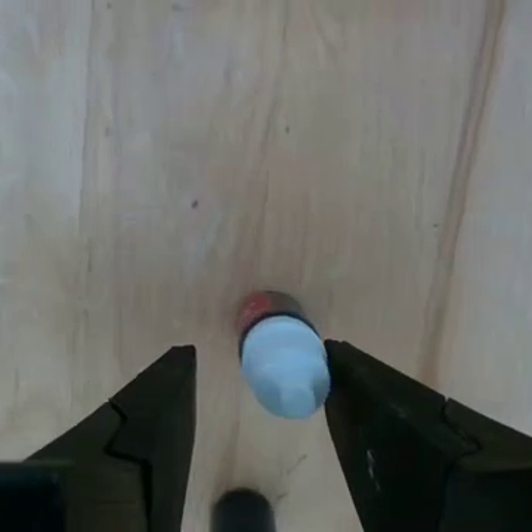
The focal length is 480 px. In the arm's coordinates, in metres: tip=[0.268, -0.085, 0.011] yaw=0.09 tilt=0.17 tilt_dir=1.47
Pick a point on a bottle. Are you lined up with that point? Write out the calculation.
Bottle: at (284, 359)
Where the gripper would land: (255, 354)
Error right in the image ≈ 0.004 m
Error up in the image ≈ 0.006 m
Image right, in the arm's axes = (cos(yaw), sin(yaw)) = (cos(0.09), sin(0.09)) = (0.996, 0.090)
Image up, in the arm's axes = (-sin(yaw), cos(yaw)) = (-0.090, 0.996)
Move = error right × image right + error up × image up = 0.004 × (0.996, 0.090) + 0.006 × (-0.090, 0.996) = (0.003, 0.006) m
New position = tip + move = (0.268, -0.085) + (0.003, 0.006) = (0.271, -0.079) m
Distance to move = √(0.003² + 0.006²) = 0.007 m
Lined up (within 0.02 m)? 0.007 < 0.02, so yes
